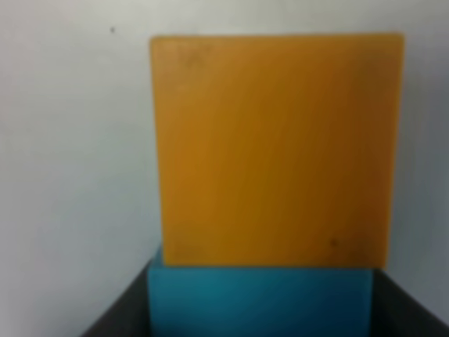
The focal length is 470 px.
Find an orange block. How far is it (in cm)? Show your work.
Location: (277, 126)
Edge pixels: (276, 37), (276, 265)
Size in pixels = 265 − 37 = 228 px
Physical size ≈ 4.2 cm
Distance from the camera = focal length × physical size / size in pixels = 470 × 4.2 / 228 = 8.7 cm
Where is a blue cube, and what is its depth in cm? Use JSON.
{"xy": [202, 306], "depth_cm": 9.4}
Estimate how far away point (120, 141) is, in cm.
10.7
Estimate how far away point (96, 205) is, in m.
0.111
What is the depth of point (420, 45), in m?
0.104
